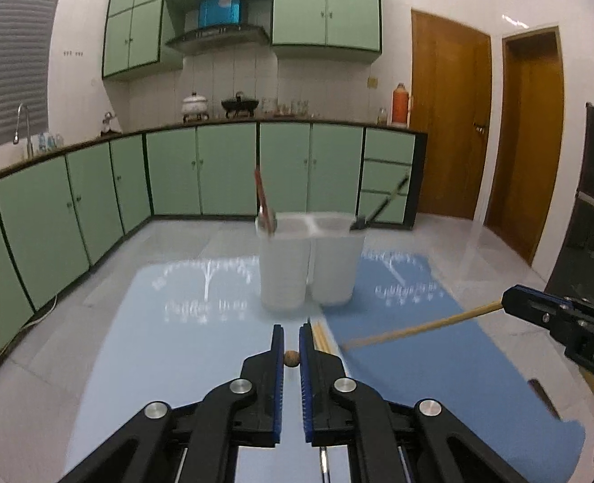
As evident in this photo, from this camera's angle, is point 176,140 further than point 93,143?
Yes

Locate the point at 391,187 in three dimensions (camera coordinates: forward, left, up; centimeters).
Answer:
(192.1, -69.7, 40.1)

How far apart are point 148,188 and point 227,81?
1.17 meters

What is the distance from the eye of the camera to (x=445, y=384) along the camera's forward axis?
10.65 inches

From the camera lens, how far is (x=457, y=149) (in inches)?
88.84

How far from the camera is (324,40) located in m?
1.58

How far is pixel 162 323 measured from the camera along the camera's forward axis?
353 millimetres

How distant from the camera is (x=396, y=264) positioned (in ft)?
1.77

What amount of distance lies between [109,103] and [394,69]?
2606 mm

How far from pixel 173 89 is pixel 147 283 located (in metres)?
2.47

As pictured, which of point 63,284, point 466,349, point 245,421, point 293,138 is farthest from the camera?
point 293,138

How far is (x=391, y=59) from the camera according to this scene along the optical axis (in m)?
1.95

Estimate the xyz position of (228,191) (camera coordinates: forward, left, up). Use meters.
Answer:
(2.024, 0.519, 0.380)

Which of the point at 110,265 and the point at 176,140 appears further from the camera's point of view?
the point at 176,140

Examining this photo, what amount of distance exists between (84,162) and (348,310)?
1.65m

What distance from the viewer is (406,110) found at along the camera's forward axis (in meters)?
1.80

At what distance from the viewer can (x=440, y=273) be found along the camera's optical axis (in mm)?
1505

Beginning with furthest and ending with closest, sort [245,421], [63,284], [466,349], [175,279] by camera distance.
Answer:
[63,284] > [175,279] > [466,349] > [245,421]

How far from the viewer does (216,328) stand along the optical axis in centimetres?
35.6

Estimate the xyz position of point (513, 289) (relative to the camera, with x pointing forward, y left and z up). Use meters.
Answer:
(0.140, -0.145, -0.029)

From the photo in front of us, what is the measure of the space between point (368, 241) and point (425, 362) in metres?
1.59

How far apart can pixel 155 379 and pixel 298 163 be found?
179.6 cm

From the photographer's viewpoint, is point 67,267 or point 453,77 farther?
point 453,77
